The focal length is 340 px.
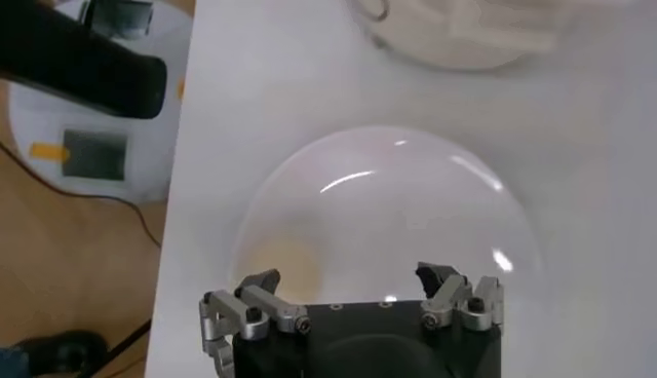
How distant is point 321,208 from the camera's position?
1.184 feet

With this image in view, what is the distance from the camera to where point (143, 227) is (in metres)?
1.06

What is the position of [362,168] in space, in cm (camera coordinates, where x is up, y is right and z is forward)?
(2.8, 3.4, 36.3)

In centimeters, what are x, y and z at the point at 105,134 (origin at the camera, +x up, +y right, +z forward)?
(15.3, -56.3, 83.4)

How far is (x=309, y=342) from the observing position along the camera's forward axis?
0.458 feet

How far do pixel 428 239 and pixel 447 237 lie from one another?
0.02 metres

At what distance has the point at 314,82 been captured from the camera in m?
0.39

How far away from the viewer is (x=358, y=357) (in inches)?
5.04

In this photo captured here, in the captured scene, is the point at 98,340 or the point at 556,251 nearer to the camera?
the point at 556,251

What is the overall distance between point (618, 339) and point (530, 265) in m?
0.13

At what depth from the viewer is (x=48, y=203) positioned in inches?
41.85

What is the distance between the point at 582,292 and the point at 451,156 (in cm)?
21.1

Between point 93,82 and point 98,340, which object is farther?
point 98,340

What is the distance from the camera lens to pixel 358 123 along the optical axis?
381 mm

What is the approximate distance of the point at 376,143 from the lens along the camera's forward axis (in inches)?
14.25

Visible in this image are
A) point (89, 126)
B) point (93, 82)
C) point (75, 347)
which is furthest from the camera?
point (75, 347)

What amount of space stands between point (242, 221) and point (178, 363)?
0.517 feet

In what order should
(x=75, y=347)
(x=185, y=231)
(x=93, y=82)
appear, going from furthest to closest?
1. (x=75, y=347)
2. (x=93, y=82)
3. (x=185, y=231)

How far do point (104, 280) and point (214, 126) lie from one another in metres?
0.95

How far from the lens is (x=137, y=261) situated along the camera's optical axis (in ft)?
3.45

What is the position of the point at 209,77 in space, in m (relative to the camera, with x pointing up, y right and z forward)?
(0.133, -0.137, 0.380)

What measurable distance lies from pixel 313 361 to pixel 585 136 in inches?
16.64
